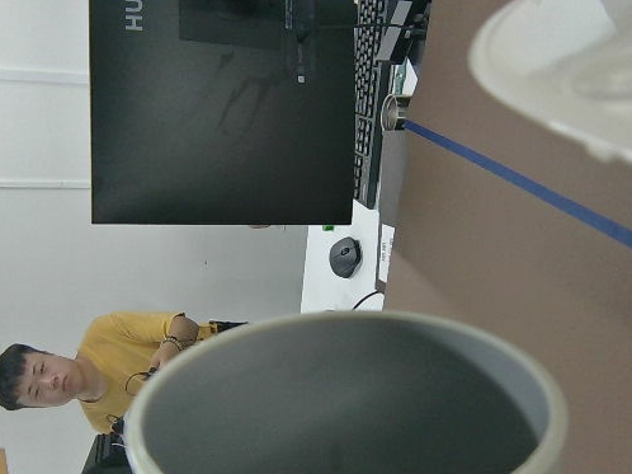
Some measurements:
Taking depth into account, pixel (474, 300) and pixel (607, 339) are 16.2 centimetres apart.
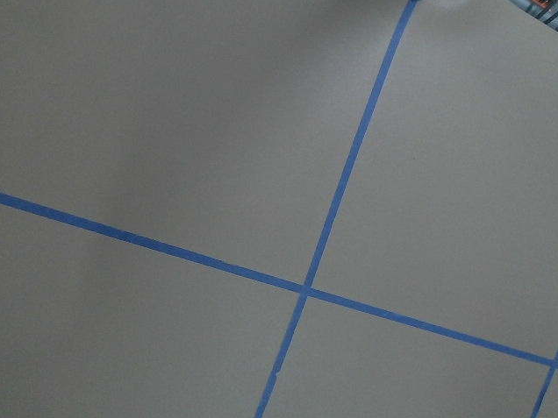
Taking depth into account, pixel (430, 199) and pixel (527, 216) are 14.7 centimetres apart.
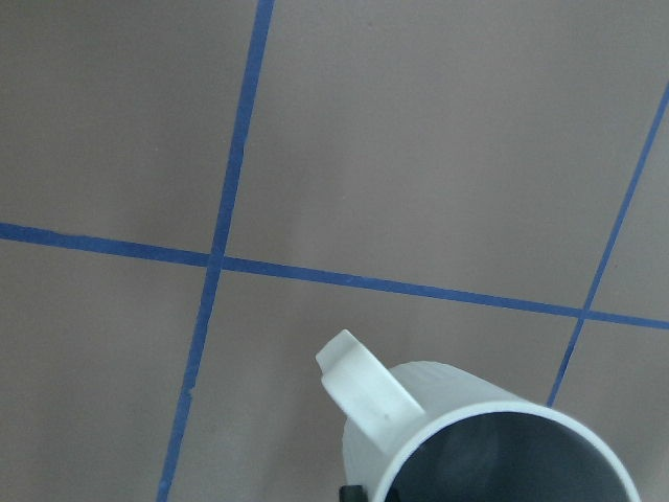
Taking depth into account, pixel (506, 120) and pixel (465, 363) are 22.6 centimetres apart.
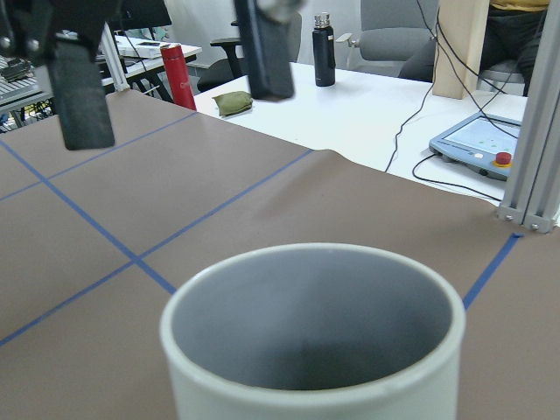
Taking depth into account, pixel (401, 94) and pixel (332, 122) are 26.6 centimetres apart.
